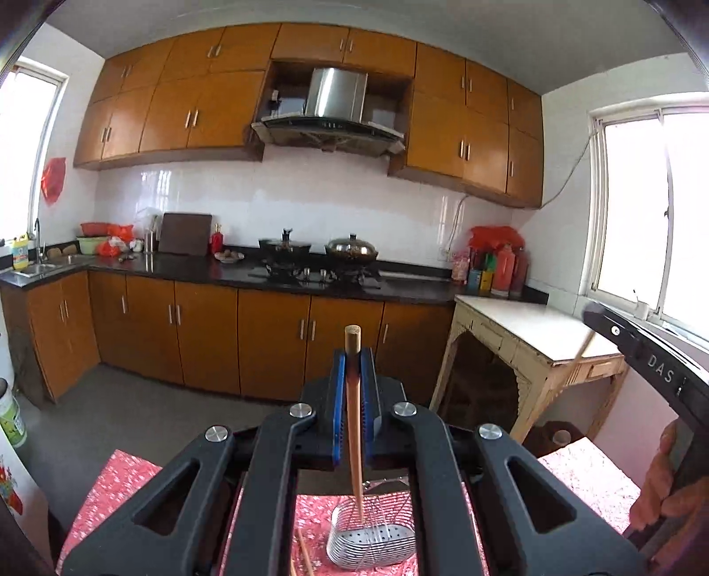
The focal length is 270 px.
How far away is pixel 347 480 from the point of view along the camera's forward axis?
994 millimetres

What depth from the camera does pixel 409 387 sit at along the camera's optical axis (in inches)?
60.55

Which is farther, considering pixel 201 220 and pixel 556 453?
pixel 201 220

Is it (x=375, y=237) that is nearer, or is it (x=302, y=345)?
(x=302, y=345)

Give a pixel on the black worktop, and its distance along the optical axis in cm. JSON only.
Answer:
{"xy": [191, 273], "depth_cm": 127.7}

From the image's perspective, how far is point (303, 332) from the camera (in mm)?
1364

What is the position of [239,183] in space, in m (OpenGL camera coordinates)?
(-0.776, 0.713, -1.654)

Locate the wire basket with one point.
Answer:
(372, 539)

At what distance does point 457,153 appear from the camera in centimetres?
143.1

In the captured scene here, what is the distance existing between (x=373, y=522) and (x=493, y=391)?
0.99 metres

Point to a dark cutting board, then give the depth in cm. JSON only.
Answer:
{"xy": [185, 233], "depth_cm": 160.7}

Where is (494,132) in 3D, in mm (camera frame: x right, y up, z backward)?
(933, 1031, -1422)

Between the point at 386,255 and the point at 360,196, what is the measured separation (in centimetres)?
44.3

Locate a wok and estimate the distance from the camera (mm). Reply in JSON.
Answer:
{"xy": [282, 245], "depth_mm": 1388}

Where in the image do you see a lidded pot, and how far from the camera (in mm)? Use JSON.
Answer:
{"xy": [352, 247], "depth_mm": 1490}

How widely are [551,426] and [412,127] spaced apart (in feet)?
6.25

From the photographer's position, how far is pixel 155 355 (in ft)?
4.21

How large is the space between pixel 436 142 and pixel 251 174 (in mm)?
1214

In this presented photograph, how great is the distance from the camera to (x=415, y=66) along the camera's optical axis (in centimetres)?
126.1

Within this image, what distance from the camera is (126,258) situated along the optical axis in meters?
1.35

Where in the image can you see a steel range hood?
(330,112)

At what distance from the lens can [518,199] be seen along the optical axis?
157.5 cm

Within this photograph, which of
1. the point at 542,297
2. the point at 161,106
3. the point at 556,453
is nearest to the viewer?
the point at 556,453
